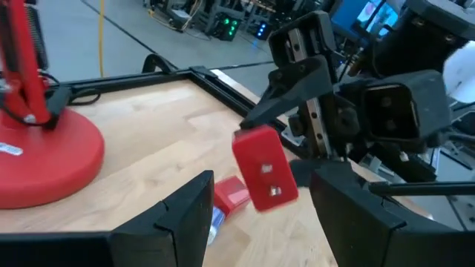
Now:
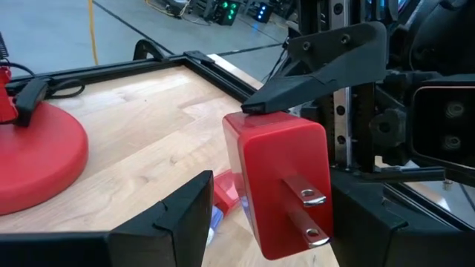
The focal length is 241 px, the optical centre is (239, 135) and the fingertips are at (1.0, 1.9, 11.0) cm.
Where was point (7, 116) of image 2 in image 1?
[42, 119]
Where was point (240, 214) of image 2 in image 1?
[239, 218]
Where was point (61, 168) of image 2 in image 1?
[80, 169]
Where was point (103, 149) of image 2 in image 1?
[117, 153]
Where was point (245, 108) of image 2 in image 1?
[242, 125]
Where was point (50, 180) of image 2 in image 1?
[72, 178]
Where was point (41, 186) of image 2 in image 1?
[63, 183]
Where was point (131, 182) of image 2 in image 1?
[141, 185]
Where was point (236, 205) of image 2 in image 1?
[236, 208]
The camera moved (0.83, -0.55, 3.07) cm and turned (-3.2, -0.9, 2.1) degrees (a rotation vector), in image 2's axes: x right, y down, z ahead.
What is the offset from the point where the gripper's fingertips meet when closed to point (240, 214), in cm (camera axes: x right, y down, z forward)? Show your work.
In image 1: (239, 218)
Lens distortion: small
Without the rotation = (239, 218) rotated by (3.2, 0.9, -2.1) degrees = (245, 203)
Disparity in y = 203 - 214 = -11 px
Pixels from centre = 203 - 135 = 68 px
Depth = (focal length × move down - pixels from centre × move ahead) / disparity = (241 × (-0.55) - 68 × 3.07) / (-11) = (-132.55 - 208.76) / (-11) = -341.31 / (-11) = 31.0 cm
Right of the camera = (x - centre x) × depth / focal length = (240 - 239) × 31.0 / 241 = 0.1 cm
Down from the camera = (y - centre y) × depth / focal length = (214 - 135) × 31.0 / 241 = 10.2 cm
Offset = (right, down, depth) - fingertips = (0.1, 10.2, 31.0) - (1.0, 1.9, 11.0) = (-0.9, 8.3, 20.0) cm
Between the fingers? no
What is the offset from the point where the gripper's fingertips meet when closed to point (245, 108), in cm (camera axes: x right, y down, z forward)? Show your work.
In image 1: (242, 125)
Lens distortion: small
Without the rotation = (242, 125) rotated by (3.2, 0.9, -2.1) degrees = (245, 111)
Disparity in y = 111 - 108 = 3 px, too small to triangulate
Depth by eye ≈ 10.5 cm
Right of the camera = (x - centre x) × depth / focal length = (245 - 239) × 10.5 / 241 = 0.3 cm
Down from the camera = (y - centre y) × depth / focal length = (108 - 135) × 10.5 / 241 = -1.2 cm
Offset = (right, down, depth) - fingertips = (0.3, -1.2, 10.5) - (1.0, 1.9, 11.0) = (-0.7, -3.1, -0.5) cm
Between the fingers? no
